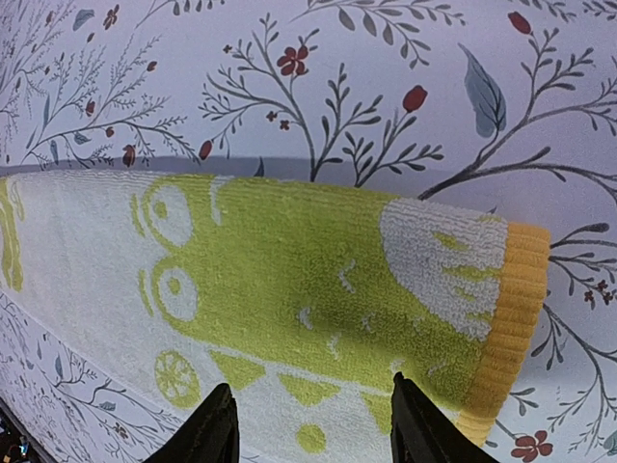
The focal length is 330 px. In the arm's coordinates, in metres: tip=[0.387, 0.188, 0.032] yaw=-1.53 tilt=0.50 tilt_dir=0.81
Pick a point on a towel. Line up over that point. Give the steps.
Towel: at (296, 293)
Where the gripper would land: (334, 368)
Gap right in the picture ≈ -0.013 m
Gap up in the picture ≈ 0.029 m
Picture right, in the arm's axes = (cos(yaw), sin(yaw)) = (cos(-1.53), sin(-1.53)) = (0.041, -0.999)
Picture up, in the arm's axes = (-sin(yaw), cos(yaw)) = (0.999, 0.041)
Move = gap right · picture right + gap up · picture up = -0.013 · (0.041, -0.999) + 0.029 · (0.999, 0.041) = (0.028, 0.014) m
New position = tip + move = (0.387, 0.188) + (0.028, 0.014) = (0.415, 0.202) m
Distance to move = √(0.028² + 0.014²) = 0.031 m
Lined up to begin with (within 0.02 m)? 0.031 ≥ 0.02, so no
